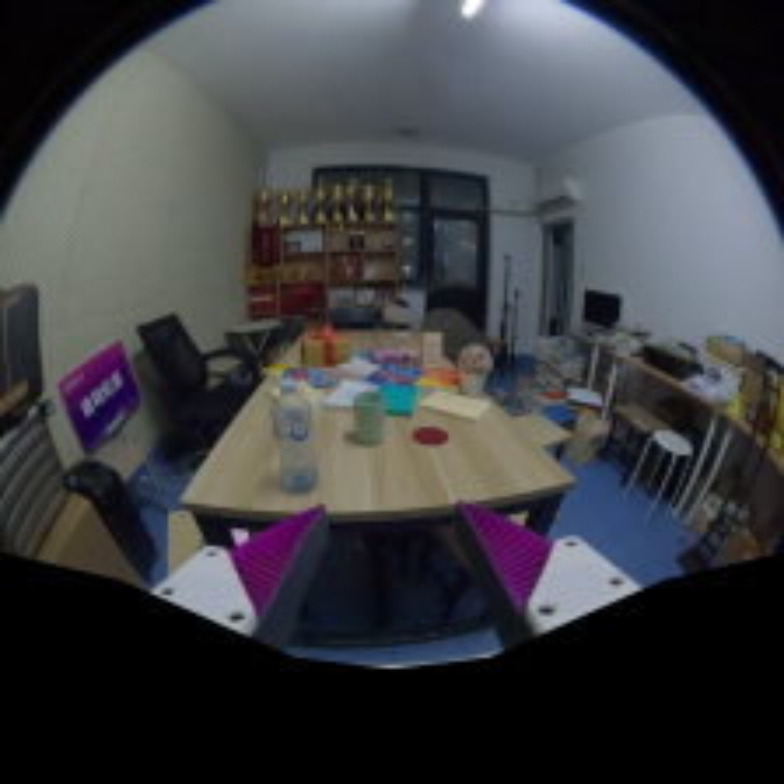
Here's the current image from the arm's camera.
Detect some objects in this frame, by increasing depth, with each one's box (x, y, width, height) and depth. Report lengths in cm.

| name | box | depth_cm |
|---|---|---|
| clear plastic bottle | [273, 378, 45, 116] | 48.6 |
| green cup | [354, 392, 34, 52] | 67.4 |
| dark red round coaster | [413, 427, 35, 17] | 76.4 |
| gold gift box | [301, 332, 53, 36] | 123.4 |
| black office chair | [136, 315, 123, 137] | 139.9 |
| brown paper bag | [564, 413, 45, 53] | 177.4 |
| black computer monitor | [581, 290, 42, 39] | 248.3 |
| white air conditioner | [536, 178, 45, 32] | 264.9 |
| black office chair | [329, 304, 49, 25] | 294.8 |
| wooden bookshelf | [245, 220, 154, 98] | 344.4 |

